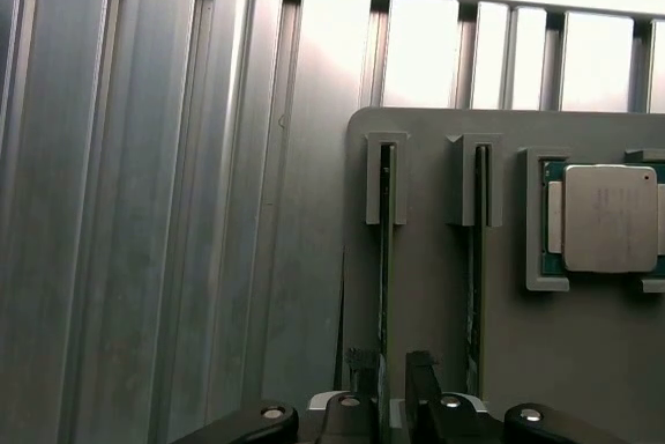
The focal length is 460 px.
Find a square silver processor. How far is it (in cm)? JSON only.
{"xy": [612, 211], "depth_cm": 18.0}
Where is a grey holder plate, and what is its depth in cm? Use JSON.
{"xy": [612, 353], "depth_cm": 19.2}
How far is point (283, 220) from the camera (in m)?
0.202
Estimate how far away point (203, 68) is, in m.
0.208
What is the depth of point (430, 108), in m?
0.204
